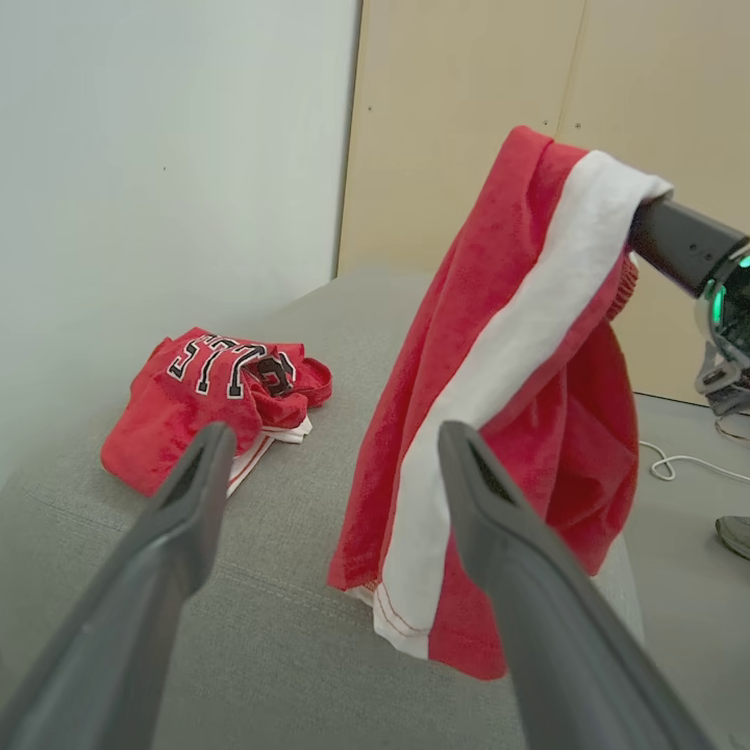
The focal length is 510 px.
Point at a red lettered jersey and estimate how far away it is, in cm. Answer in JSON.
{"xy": [214, 378], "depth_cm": 40.1}
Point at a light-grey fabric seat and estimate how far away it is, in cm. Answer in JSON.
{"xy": [288, 678], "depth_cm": 34.7}
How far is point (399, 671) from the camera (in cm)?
32.9
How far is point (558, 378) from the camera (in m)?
0.197
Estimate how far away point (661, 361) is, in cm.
139.8
